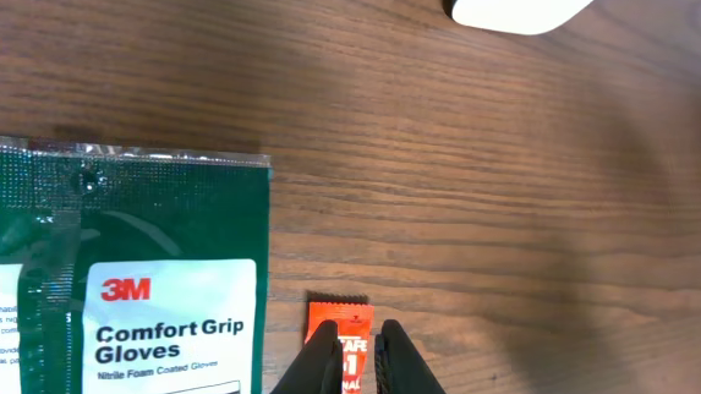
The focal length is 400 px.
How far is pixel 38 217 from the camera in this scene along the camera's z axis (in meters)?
0.14

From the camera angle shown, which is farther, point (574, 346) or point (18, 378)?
point (574, 346)

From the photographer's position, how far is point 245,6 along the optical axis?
196 mm

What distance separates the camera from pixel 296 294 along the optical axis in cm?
19.2

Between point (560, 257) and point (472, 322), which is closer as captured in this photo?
point (472, 322)

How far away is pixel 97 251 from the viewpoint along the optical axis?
146 mm

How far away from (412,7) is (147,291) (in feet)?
0.67

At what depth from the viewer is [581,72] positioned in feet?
0.95

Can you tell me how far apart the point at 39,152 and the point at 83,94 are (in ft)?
0.11

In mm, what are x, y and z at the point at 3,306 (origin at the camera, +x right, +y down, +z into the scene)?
(-117, 37, 135)

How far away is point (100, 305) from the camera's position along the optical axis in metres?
0.14

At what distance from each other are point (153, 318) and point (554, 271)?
9.34 inches

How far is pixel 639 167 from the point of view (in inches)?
12.03

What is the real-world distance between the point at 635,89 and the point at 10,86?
39.8cm

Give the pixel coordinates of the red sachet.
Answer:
(337, 312)

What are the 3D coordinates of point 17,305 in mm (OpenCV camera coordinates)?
(-114, 37, 136)

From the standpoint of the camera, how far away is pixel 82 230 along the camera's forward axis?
14.5 centimetres
